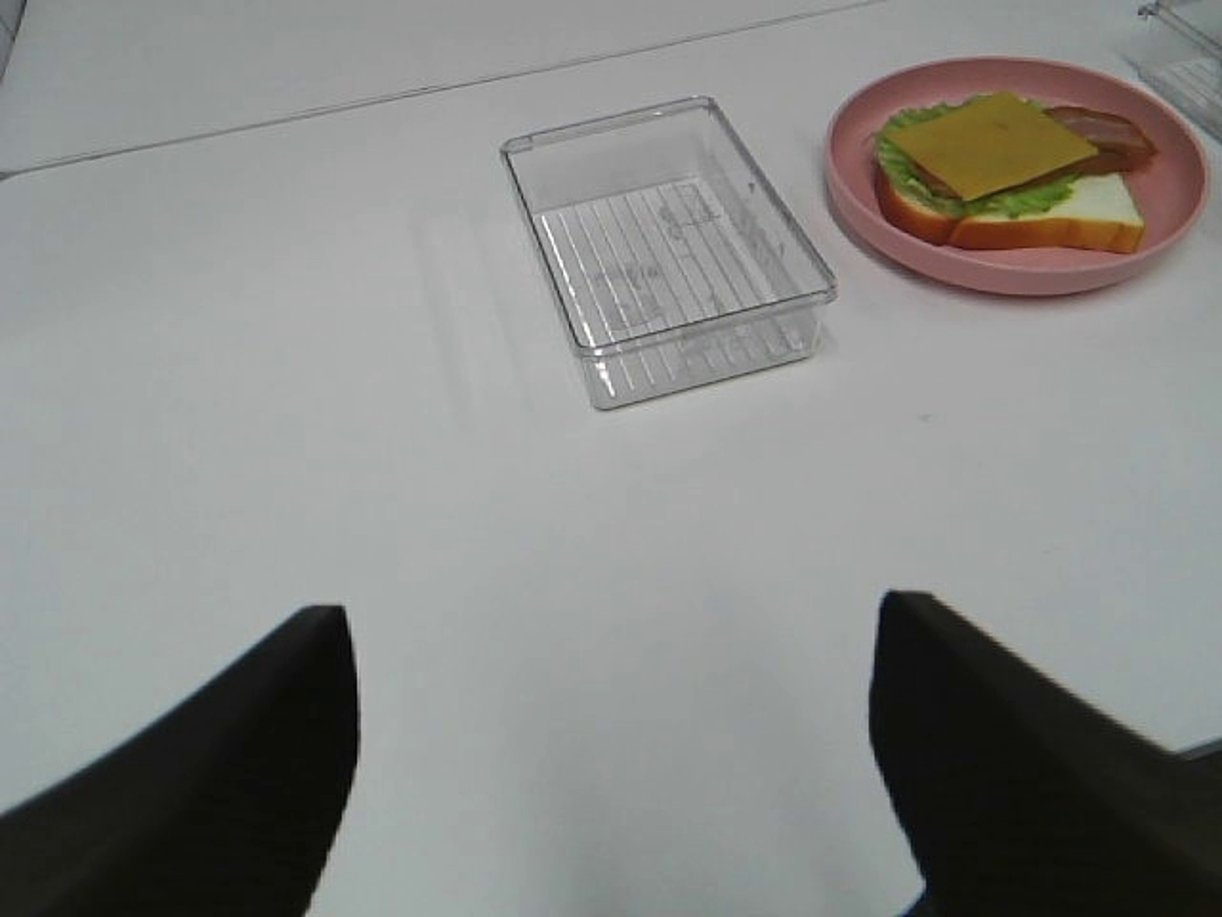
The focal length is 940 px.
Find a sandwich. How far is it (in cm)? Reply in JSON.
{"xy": [999, 170], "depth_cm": 53.0}
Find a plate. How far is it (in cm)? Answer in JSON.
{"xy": [1169, 190], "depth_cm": 54.0}
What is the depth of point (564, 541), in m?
0.43
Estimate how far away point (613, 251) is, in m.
0.56
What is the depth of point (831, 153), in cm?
56.4
